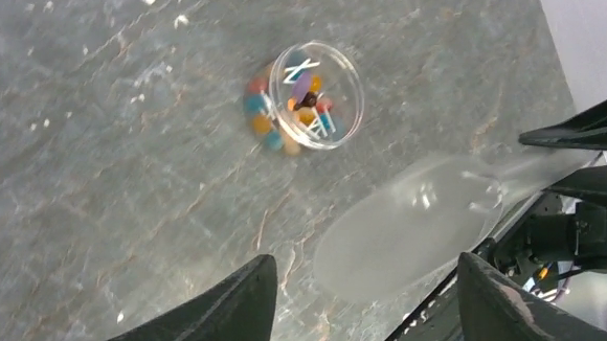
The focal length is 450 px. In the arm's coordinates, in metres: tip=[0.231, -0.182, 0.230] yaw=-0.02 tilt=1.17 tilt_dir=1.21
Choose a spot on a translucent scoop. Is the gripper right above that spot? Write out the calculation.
Translucent scoop: at (435, 210)
Spot straight below the gripper: (171, 271)
Gap right in the picture: about 0.093 m
Gap up in the picture: about 0.032 m
Picture right, in the arm's axes = (cos(yaw), sin(yaw)) = (cos(-0.02), sin(-0.02)) = (1.000, -0.020)
Picture up, in the arm's axes = (-sin(yaw), cos(yaw)) = (0.020, 1.000)
Move = gap right * picture right + gap up * picture up = 0.093 * (1.000, -0.020) + 0.032 * (0.020, 1.000) = (0.094, 0.030) m
Target = tip + move = (0.231, -0.182) + (0.094, 0.030) = (0.325, -0.152) m
Length of the move = sqrt(0.094^2 + 0.030^2) = 0.099 m
Lined up (within 0.02 m)? 0.099 >= 0.02, so no
